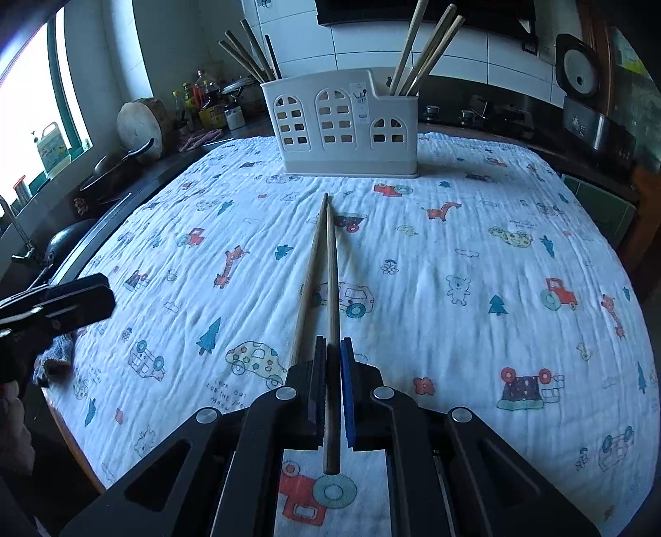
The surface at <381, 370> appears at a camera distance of 141 mm.
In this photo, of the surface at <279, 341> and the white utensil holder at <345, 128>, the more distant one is the white utensil holder at <345, 128>.
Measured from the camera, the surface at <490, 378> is 123 mm away.
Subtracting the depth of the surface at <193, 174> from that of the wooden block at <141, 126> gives 166 mm.
